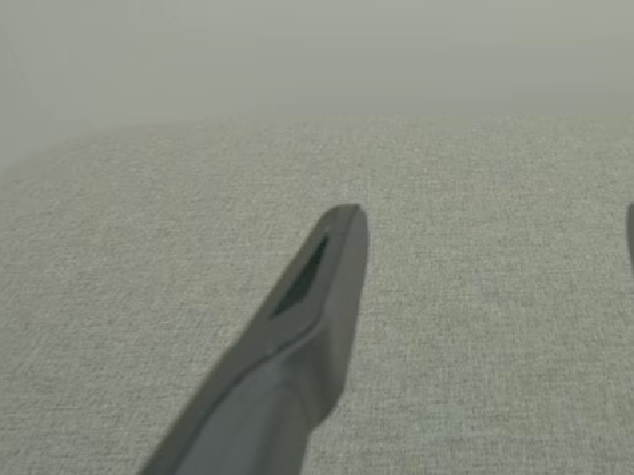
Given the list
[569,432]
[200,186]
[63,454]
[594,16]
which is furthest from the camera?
[594,16]

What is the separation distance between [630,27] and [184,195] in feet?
1.841

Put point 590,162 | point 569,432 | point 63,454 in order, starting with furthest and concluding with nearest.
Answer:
point 590,162, point 63,454, point 569,432

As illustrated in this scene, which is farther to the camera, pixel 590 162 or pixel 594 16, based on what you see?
pixel 594 16

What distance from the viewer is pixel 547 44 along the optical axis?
726 millimetres

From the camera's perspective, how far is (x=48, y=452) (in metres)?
0.272

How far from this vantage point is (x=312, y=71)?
0.814 meters

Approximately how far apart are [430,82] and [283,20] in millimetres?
184

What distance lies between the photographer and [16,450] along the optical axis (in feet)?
0.905

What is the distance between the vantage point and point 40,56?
0.879m

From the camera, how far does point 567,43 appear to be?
72.0 centimetres

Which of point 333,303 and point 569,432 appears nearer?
point 333,303

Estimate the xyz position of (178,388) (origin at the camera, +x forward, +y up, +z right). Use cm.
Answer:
(28.2, -5.8, -5.0)

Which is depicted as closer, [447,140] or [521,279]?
[521,279]

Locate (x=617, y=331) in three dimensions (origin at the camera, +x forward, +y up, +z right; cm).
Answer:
(25.5, -4.1, 12.3)

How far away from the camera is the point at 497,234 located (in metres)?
0.325

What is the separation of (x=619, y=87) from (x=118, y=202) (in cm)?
59.4

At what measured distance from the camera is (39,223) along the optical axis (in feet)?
1.370

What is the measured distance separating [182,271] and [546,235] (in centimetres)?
17.8

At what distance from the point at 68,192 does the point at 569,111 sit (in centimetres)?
57.2

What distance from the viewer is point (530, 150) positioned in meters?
0.399

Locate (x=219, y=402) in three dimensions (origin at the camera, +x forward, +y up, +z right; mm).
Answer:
(79, -18, -10)

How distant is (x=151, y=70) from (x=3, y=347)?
0.590 m
